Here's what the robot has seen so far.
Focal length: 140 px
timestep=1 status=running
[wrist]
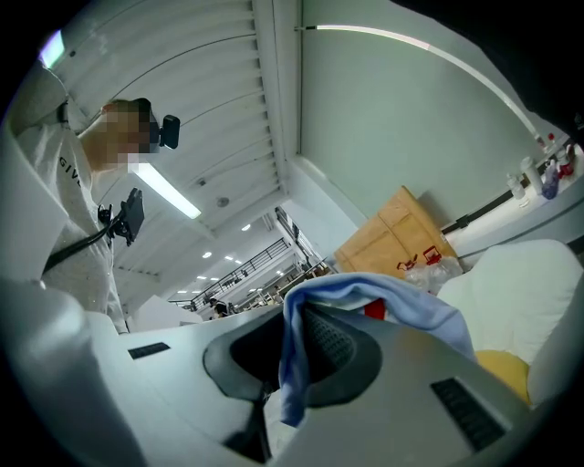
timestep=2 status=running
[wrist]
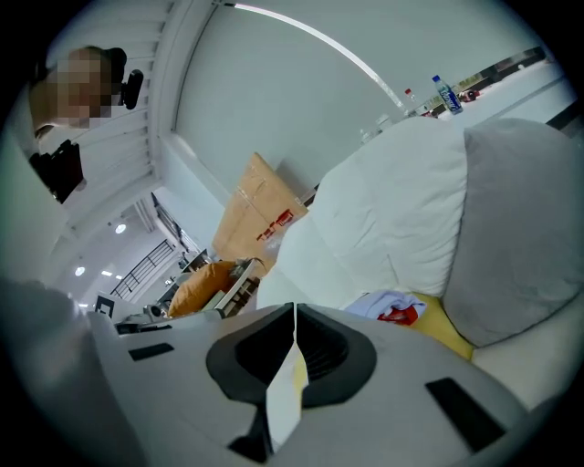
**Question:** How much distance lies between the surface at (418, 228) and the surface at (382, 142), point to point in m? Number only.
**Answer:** 0.22

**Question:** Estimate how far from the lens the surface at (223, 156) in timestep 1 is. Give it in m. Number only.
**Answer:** 1.88

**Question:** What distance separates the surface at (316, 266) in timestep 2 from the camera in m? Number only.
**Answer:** 0.47

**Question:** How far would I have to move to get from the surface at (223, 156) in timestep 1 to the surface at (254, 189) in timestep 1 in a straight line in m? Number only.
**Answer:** 1.11

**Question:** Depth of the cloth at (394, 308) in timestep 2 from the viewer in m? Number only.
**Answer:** 0.22

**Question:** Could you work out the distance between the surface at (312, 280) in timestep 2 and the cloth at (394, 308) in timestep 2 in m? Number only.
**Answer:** 0.28

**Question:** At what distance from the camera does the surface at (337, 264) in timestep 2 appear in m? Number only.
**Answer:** 0.43

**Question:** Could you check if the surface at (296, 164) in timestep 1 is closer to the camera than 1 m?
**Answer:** No.

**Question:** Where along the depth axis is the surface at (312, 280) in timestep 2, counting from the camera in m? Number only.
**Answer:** 0.47

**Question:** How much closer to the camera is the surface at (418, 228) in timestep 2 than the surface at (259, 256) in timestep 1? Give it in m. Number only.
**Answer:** 4.37

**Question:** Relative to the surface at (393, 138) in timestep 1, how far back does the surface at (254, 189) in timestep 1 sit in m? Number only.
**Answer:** 2.03

